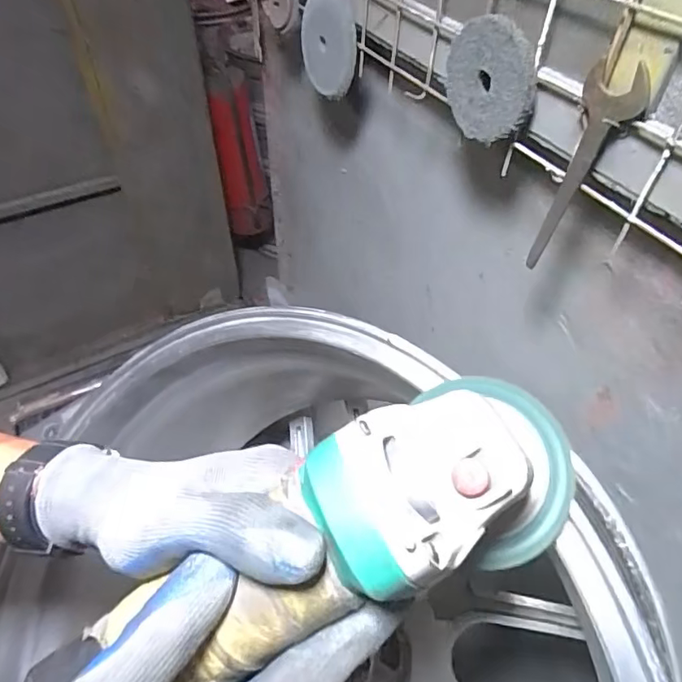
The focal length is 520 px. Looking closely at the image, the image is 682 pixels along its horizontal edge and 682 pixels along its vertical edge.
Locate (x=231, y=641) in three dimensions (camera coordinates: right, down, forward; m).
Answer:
(-0.043, 0.117, 0.219)

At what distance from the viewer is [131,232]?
131.0 centimetres

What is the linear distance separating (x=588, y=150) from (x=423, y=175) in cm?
25.9

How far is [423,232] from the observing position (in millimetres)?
599

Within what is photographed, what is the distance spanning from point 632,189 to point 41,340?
4.579ft

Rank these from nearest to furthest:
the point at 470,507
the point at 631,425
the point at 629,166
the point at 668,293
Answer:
the point at 470,507 → the point at 629,166 → the point at 668,293 → the point at 631,425

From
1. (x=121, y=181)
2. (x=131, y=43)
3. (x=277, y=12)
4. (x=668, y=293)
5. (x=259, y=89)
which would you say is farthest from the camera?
(x=259, y=89)

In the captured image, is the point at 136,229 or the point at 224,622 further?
the point at 136,229

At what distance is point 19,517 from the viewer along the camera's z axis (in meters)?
0.27

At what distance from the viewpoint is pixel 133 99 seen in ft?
3.59

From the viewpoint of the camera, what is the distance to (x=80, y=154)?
1.12 m

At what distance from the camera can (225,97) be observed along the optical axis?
1.22 m

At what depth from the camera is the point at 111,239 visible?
131.7cm

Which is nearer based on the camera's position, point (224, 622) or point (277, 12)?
point (224, 622)

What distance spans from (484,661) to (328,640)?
0.59 m

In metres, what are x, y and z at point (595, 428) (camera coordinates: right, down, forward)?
(0.234, 0.078, 0.483)

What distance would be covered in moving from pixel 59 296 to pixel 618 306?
1.33 m

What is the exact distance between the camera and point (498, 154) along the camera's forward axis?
17.60 inches

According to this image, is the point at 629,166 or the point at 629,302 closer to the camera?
the point at 629,166

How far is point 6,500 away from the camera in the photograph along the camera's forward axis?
0.28m

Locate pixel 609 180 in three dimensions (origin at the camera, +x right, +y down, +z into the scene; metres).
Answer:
(0.176, -0.106, 0.329)

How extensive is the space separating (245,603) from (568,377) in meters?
0.38

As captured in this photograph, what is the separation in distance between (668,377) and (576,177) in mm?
176
